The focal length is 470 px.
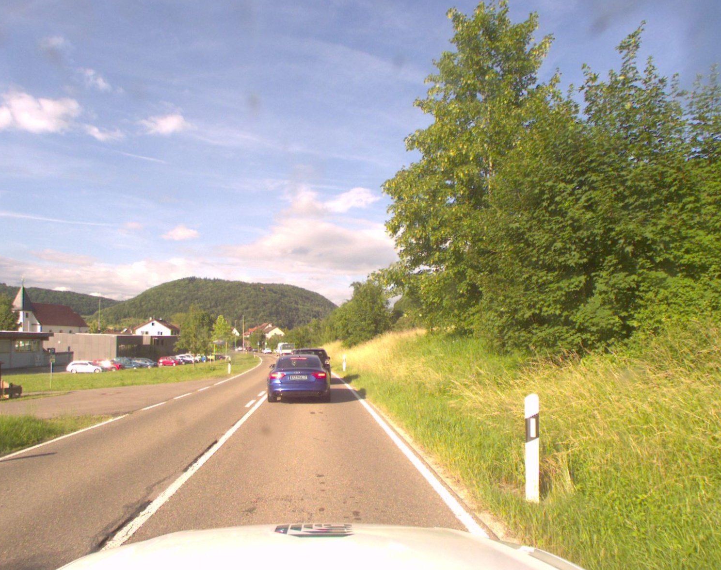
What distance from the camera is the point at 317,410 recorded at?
11255 millimetres

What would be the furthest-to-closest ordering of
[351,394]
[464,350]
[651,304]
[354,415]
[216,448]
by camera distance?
[464,350] → [351,394] → [651,304] → [354,415] → [216,448]

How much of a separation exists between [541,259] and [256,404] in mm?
8632

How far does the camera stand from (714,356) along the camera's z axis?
707cm

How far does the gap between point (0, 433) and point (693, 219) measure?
14887 mm

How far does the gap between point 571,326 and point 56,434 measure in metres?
12.0

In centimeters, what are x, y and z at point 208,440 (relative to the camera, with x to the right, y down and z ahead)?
(-255, 254, 735)

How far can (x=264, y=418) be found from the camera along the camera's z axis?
9883 millimetres

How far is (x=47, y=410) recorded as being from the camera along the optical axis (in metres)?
12.8

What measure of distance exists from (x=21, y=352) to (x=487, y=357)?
65395 mm

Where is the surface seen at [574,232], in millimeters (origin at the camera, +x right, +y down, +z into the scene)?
(5749, -1318, 13921)

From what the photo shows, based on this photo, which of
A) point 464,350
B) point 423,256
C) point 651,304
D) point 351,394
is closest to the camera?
point 651,304

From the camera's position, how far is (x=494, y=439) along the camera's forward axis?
6801 millimetres

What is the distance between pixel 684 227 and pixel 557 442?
8666 mm

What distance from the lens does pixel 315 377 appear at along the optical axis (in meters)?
12.6

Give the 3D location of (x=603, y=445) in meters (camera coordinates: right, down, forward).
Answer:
(2.83, 1.88, 5.71)

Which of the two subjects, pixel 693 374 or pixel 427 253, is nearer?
pixel 693 374

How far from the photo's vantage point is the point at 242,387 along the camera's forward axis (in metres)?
18.4

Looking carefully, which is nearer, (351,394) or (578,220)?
(578,220)

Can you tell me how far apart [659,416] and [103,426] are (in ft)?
29.8

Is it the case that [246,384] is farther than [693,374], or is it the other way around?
[246,384]

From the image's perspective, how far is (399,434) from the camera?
8187 mm

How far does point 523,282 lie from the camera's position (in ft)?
50.3
